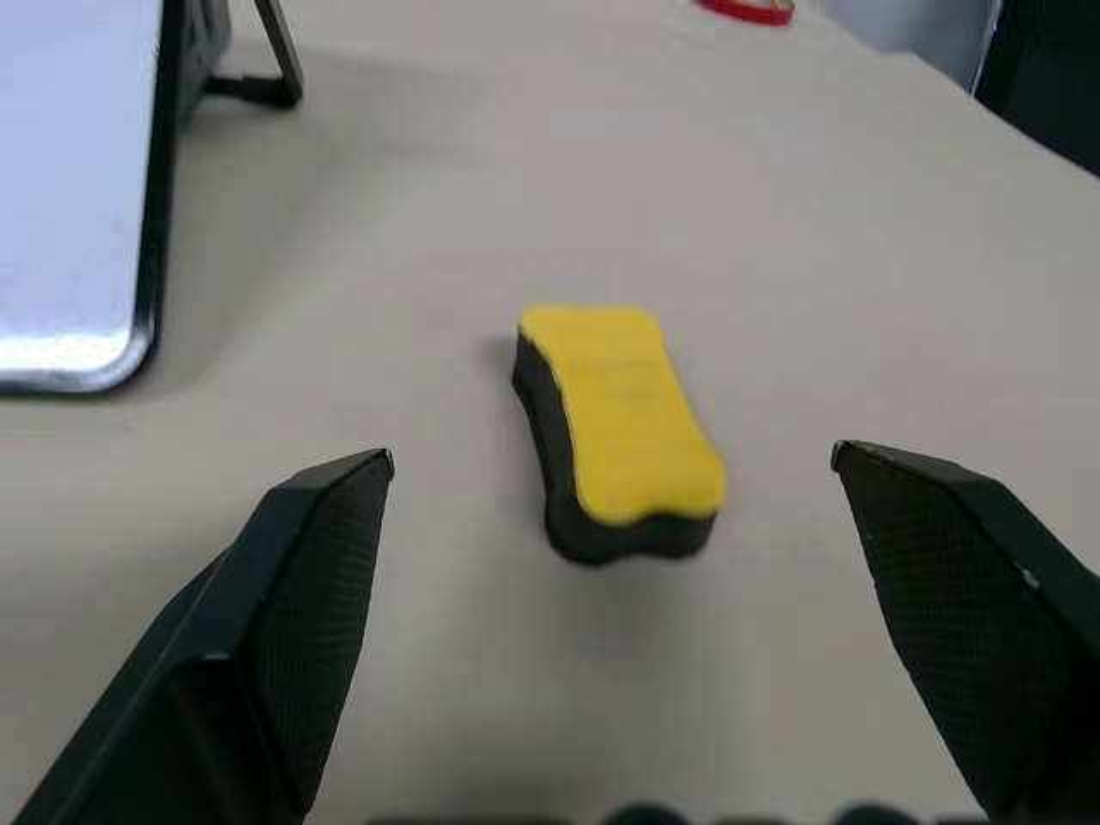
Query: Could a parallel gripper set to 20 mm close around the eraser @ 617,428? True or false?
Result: false
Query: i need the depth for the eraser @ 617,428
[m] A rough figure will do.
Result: around 0.15 m
